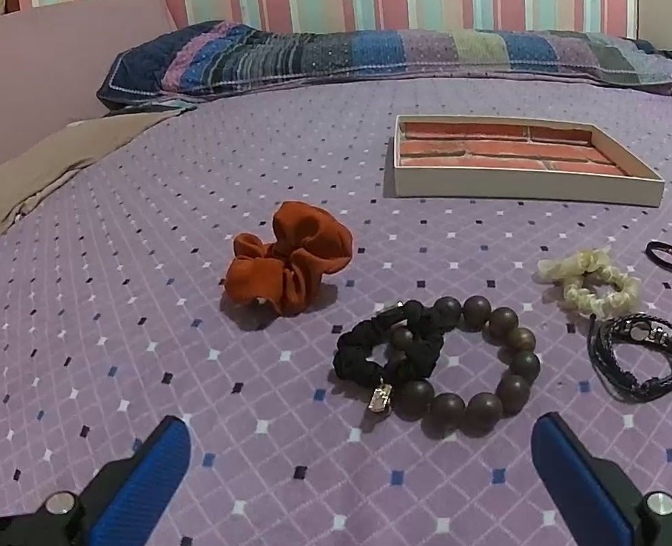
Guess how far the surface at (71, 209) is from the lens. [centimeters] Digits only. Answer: 58.0
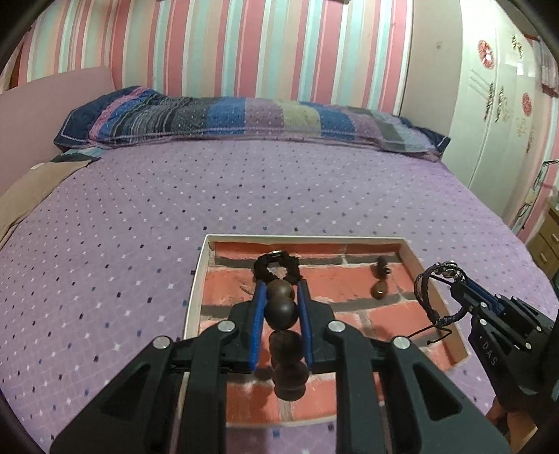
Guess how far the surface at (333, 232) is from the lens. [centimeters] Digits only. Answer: 37.8
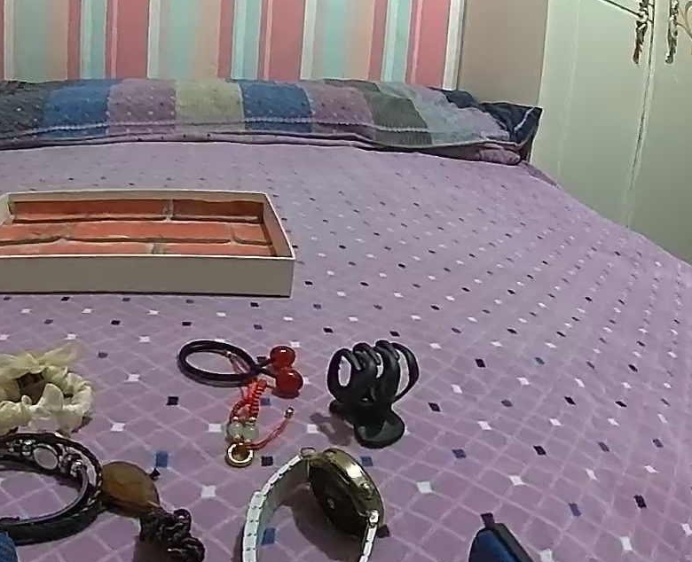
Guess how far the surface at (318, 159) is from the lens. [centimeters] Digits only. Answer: 112.5
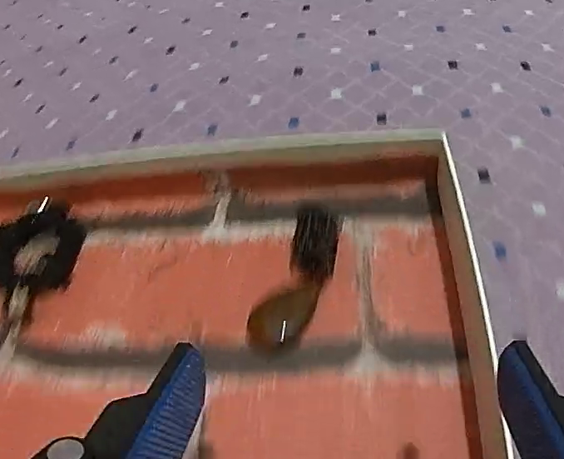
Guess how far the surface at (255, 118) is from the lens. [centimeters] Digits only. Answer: 32.0
